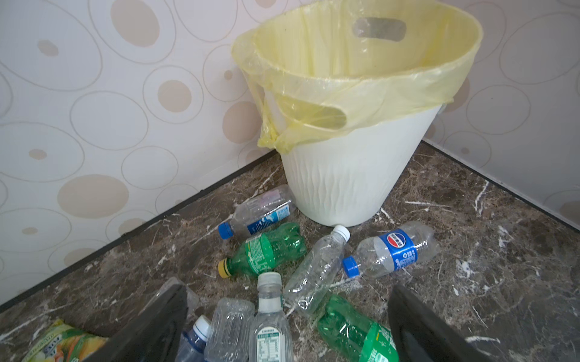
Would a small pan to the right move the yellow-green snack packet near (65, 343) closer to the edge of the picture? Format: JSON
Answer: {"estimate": "yes"}
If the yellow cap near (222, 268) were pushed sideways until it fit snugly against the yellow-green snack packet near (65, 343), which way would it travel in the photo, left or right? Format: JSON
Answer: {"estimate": "left"}
